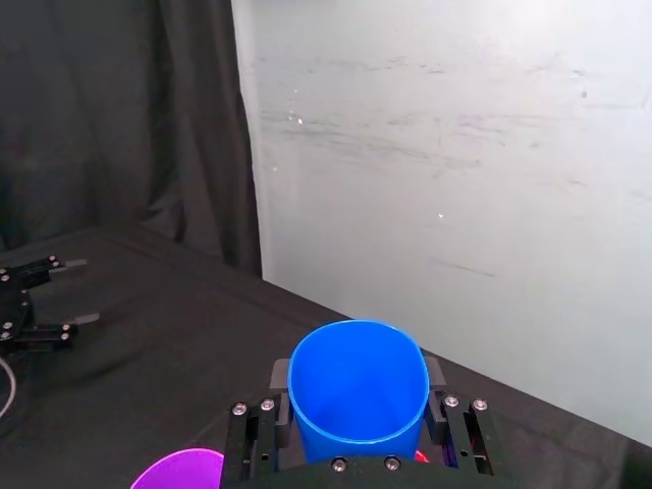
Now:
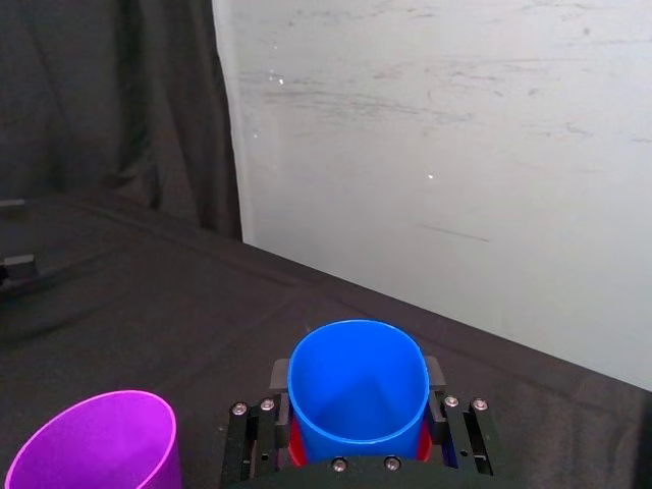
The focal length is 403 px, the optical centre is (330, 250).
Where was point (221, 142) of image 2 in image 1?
[243, 175]
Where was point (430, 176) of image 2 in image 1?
[440, 216]
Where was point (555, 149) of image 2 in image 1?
[557, 197]
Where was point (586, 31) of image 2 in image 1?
[583, 94]
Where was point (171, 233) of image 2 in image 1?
[201, 271]
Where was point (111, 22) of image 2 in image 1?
[145, 71]
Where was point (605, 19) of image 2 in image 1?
[600, 86]
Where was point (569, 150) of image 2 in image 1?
[570, 199]
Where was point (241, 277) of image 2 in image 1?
[268, 319]
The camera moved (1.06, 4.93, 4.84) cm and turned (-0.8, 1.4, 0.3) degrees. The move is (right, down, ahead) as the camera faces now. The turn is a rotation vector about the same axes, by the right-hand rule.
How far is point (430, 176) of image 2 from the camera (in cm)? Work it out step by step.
In image 1: (440, 216)
Lens distortion: small
With the camera's turn undone = (440, 216) rotated by (0.8, -1.4, -0.3) degrees = (429, 210)
Shift in y = 210 - 176 = 34 px
Pixels from centre = 210 - 250 = -40 px
Depth = (focal length · move down - pixels from centre · move ahead) / shift = (403 · 4.93 - (-40) · 4.84) / 34 = (1986.79 - (-193.6)) / 34 = 2180.39 / 34 = 64.1 cm
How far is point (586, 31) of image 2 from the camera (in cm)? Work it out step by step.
In image 1: (583, 94)
Lens distortion: small
With the camera's turn undone = (583, 94) rotated by (0.8, -1.4, -0.3) degrees = (570, 89)
Shift in y = 89 - 31 = 58 px
Pixels from centre = 89 - 250 = -161 px
Depth = (focal length · move down - pixels from centre · move ahead) / shift = (403 · 4.93 - (-161) · 4.84) / 58 = (1986.79 - (-779.24)) / 58 = 2766.03 / 58 = 47.7 cm
